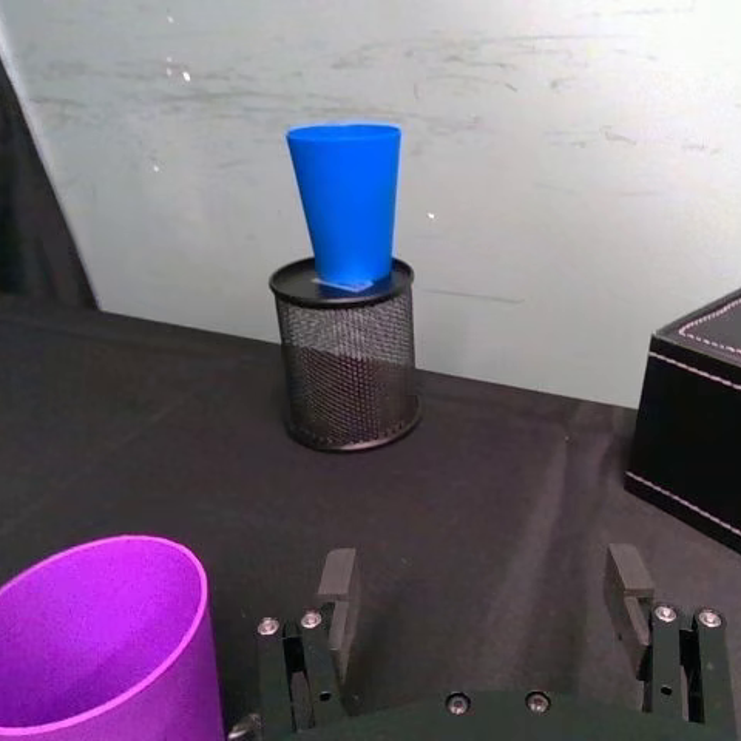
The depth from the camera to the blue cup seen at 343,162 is 0.311 m.
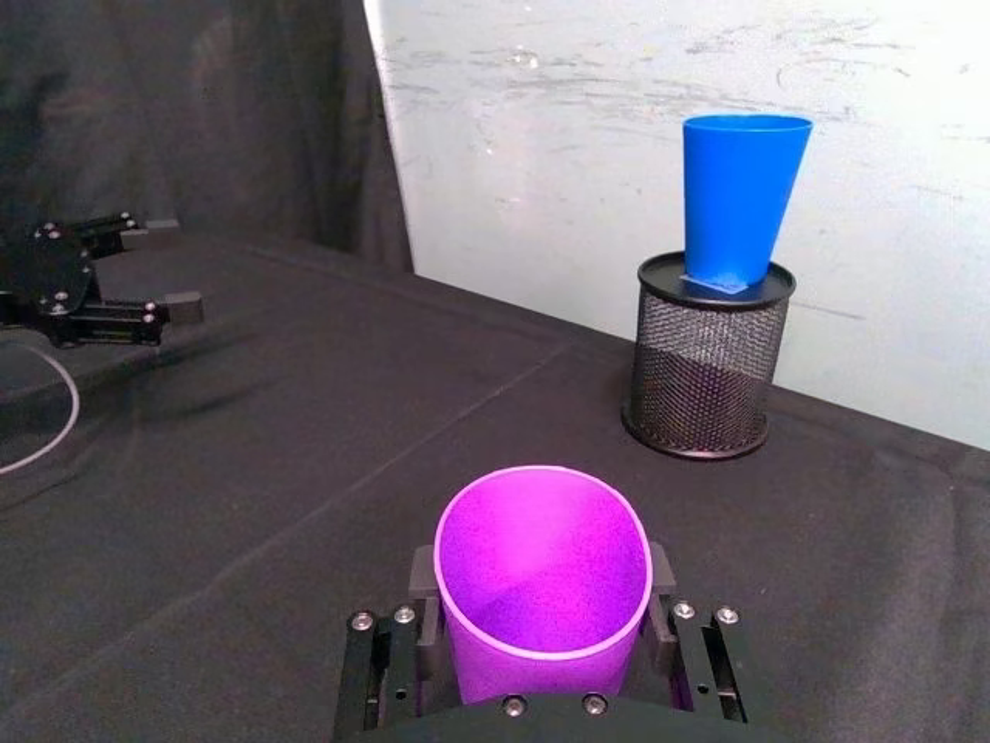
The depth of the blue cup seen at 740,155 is 0.292 m.
